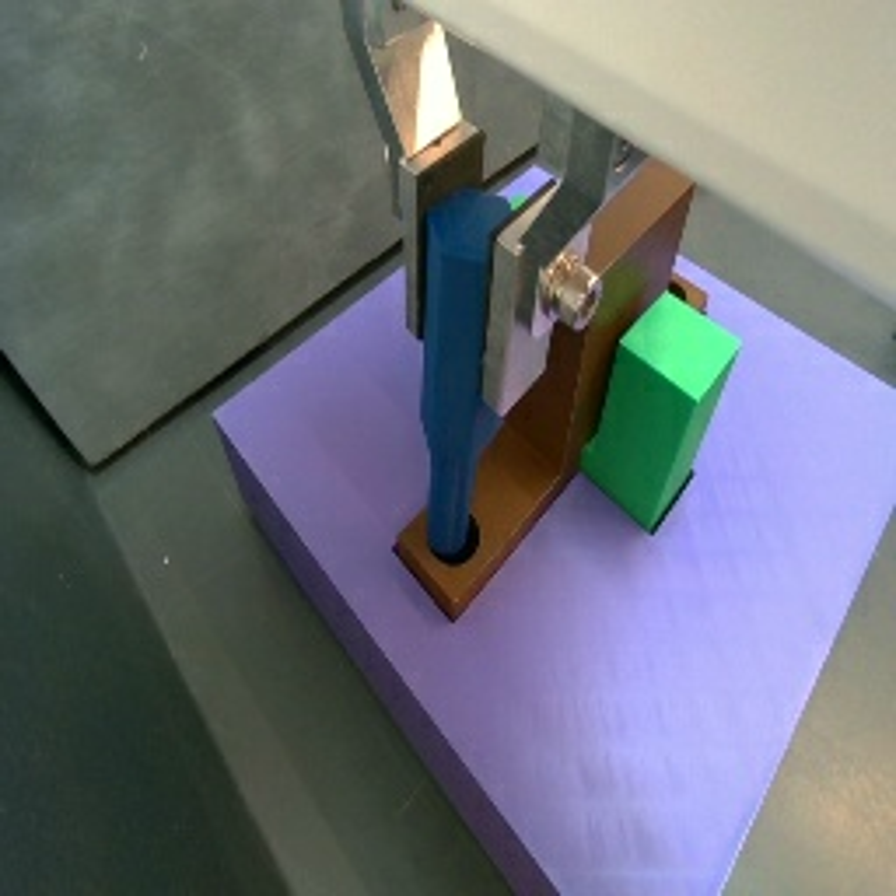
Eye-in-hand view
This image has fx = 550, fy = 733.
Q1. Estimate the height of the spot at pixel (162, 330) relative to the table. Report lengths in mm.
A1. 29 mm

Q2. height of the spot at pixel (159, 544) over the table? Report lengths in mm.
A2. 0 mm

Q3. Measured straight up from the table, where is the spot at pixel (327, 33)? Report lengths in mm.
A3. 93 mm

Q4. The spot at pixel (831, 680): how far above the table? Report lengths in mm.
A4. 0 mm

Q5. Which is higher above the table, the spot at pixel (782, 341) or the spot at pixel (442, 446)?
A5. the spot at pixel (442, 446)

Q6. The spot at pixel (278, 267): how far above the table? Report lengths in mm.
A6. 26 mm

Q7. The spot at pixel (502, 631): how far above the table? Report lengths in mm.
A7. 53 mm

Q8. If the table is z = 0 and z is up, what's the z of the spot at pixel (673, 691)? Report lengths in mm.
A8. 53 mm

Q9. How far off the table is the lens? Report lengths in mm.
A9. 231 mm

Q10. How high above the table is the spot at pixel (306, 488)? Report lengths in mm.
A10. 53 mm

